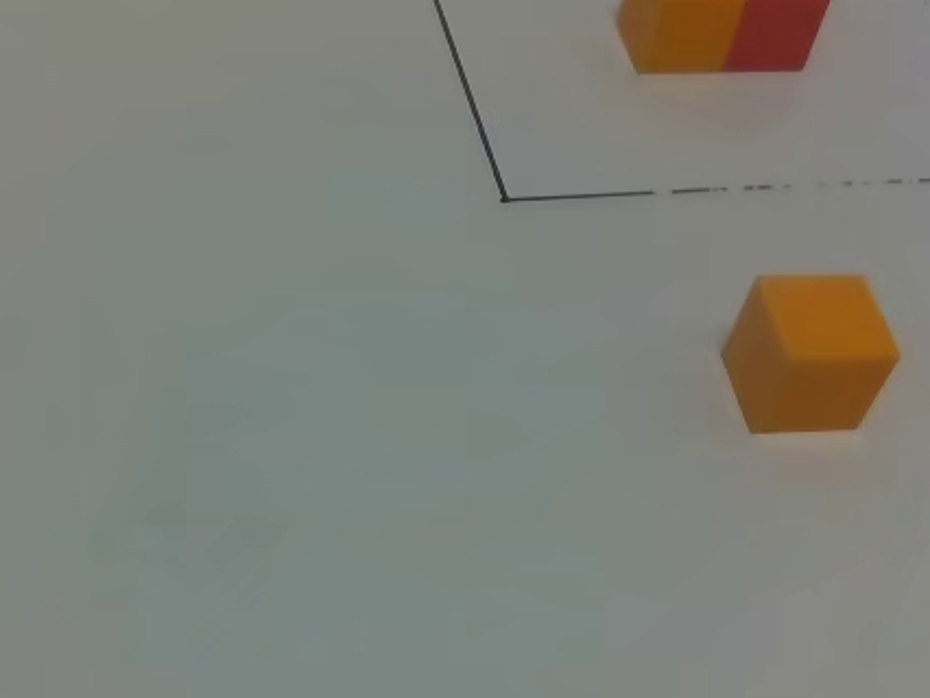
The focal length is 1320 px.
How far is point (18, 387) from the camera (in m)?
0.467
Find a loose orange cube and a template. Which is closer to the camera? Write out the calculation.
Loose orange cube: at (806, 354), depth ≈ 45.6 cm
Template: at (723, 16), depth ≈ 59.2 cm
Comparison: 45.6 < 59.2
Answer: loose orange cube
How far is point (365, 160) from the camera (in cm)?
55.7
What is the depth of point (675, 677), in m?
0.418
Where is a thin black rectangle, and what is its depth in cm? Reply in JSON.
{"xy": [675, 193], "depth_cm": 56.1}
